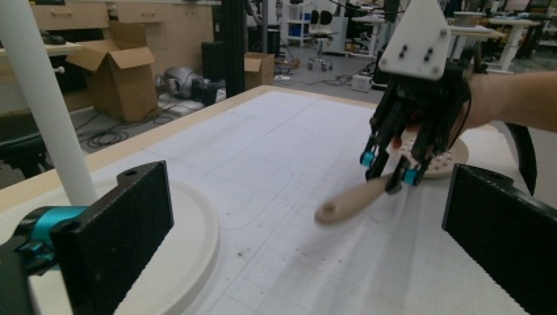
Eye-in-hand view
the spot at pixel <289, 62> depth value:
156.8 in
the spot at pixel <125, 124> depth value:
87.9 in
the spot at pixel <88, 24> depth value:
88.9 in
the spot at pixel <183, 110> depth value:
97.3 in
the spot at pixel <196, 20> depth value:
123.7 in
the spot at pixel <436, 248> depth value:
10.9 in
